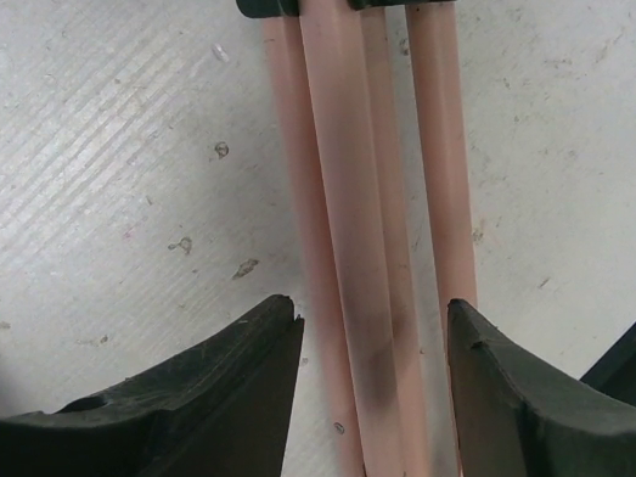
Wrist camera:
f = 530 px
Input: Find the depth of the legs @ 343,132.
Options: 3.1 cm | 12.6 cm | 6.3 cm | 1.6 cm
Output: 12.6 cm
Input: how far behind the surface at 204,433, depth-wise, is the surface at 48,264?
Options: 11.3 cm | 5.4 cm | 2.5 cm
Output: 11.3 cm
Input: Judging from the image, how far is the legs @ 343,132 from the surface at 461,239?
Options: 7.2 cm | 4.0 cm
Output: 7.2 cm
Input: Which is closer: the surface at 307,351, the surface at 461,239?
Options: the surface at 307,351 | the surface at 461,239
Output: the surface at 461,239
